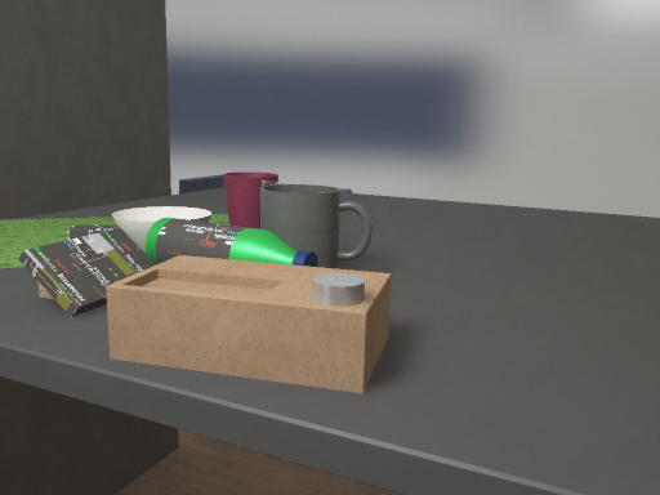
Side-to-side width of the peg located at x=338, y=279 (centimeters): 4 cm
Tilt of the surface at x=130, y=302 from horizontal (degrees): 90°
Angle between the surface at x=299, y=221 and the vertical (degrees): 0°
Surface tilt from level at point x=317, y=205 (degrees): 90°
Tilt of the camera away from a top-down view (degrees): 78°
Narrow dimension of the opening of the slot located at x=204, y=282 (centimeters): 5 cm
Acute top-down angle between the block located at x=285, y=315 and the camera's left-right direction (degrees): 14°
